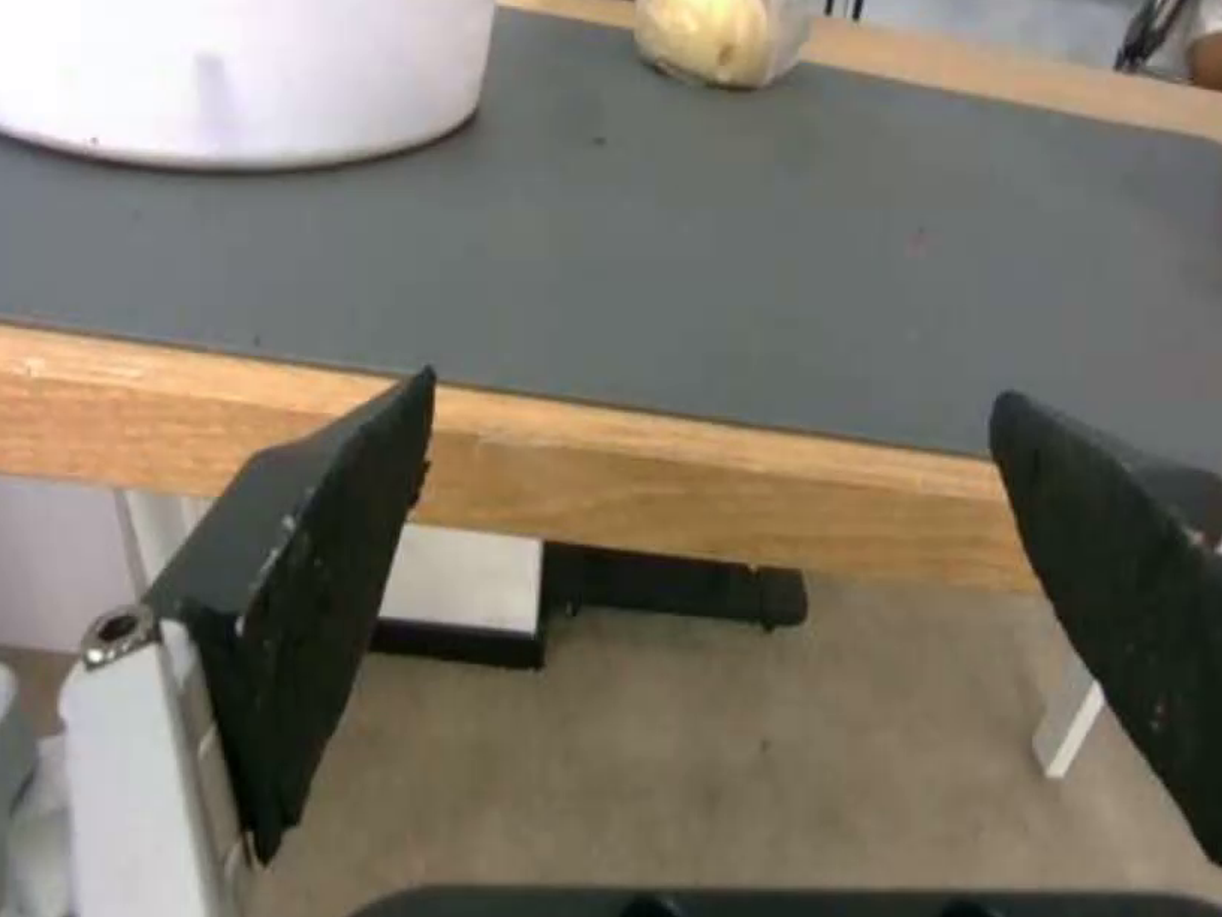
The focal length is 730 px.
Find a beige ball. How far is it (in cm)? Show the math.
Location: (702, 21)
Edge pixels: (637, 11), (766, 11)
Size in pixels = 766 - 637 = 129 px
Physical size: about 7.4 cm
Depth = focal length * physical size / size in pixels = 730 * 7.4 / 129 = 41.9 cm
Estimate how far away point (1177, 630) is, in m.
0.09
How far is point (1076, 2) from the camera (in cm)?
290.3
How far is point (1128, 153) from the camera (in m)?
0.48
